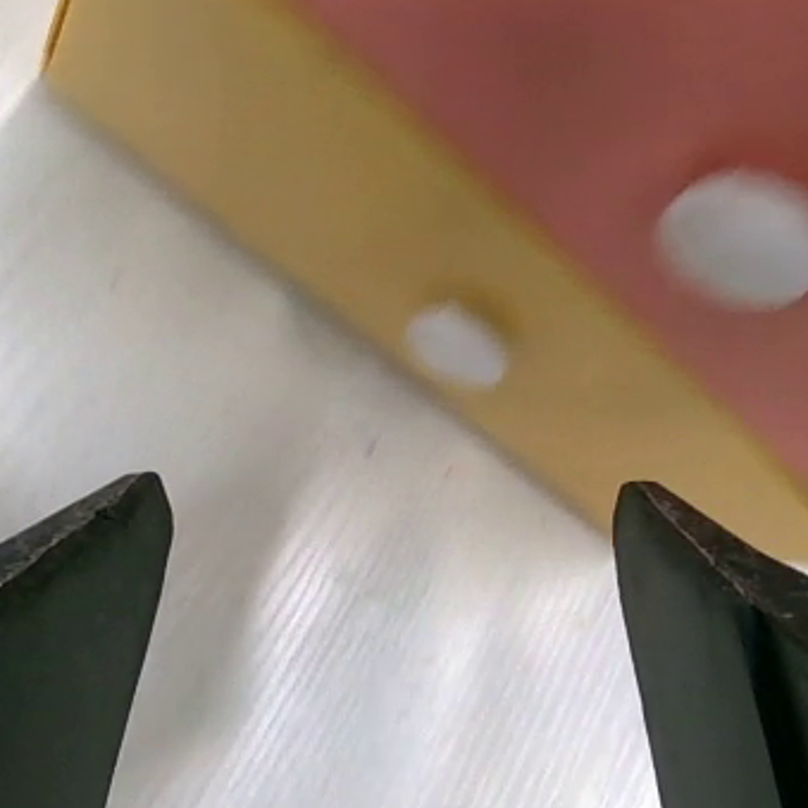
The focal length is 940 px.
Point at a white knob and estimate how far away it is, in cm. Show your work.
Pixel: (749, 237)
Endpoints: (694, 184), (805, 295)
Apparent size = sqrt((805 - 694)**2 + (295 - 184)**2) = 157 px
True size ~ 2.0 cm
Distance from the camera = focal length * true size / apparent size = 940 * 2.0 / 157 = 12.0 cm
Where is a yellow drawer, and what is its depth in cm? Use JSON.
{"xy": [182, 53], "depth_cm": 14.9}
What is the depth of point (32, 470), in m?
0.18
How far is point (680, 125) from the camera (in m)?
0.11
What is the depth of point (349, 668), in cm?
20.6
